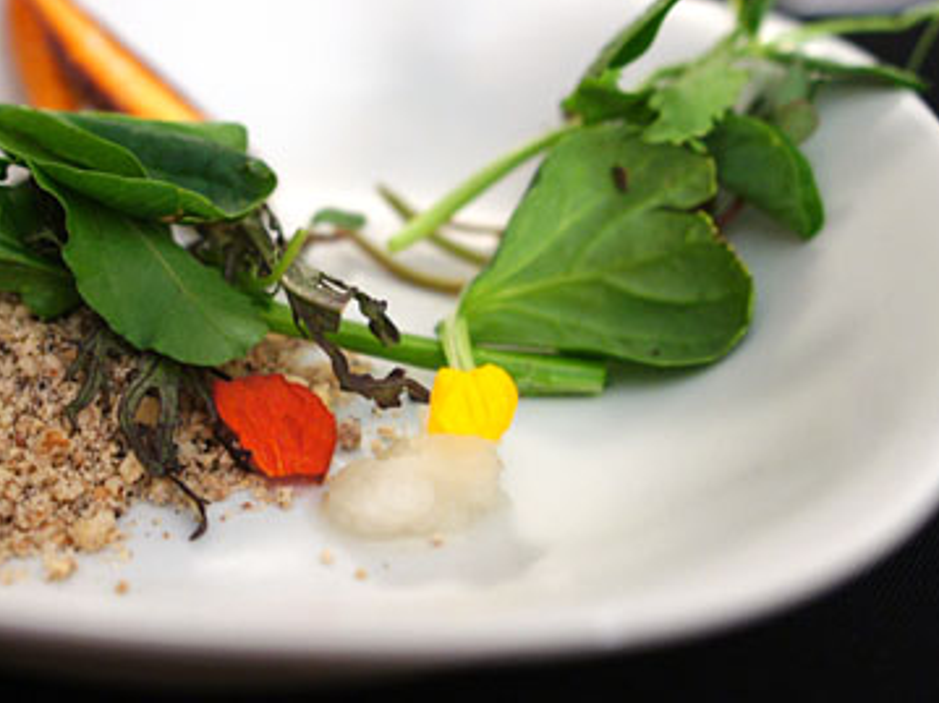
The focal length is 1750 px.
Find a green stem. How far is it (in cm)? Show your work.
Position in the image: (435, 359)
Endpoints: (265, 317), (605, 382)
Size in pixels = √((605 − 265)² + (382 − 317)²) = 346 px
Physical size ≈ 5.5 cm
Distance = focal length × physical size ÷ size in pixels = 1750 × 5.5 ÷ 346 = 27.8 cm
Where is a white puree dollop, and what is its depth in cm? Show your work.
Position in the image: (417, 487)
Endpoints: (325, 508), (500, 469)
Size in pixels = √((500 − 325)² + (508 − 469)²) = 179 px
Physical size ≈ 2.5 cm
Distance = focal length × physical size ÷ size in pixels = 1750 × 2.5 ÷ 179 = 24.4 cm
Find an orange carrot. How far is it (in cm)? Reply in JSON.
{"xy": [30, 24], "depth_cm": 35.0}
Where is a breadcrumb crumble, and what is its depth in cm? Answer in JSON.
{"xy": [17, 435], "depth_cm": 25.5}
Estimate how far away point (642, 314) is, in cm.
27.3
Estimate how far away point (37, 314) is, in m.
0.27
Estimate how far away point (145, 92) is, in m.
0.33
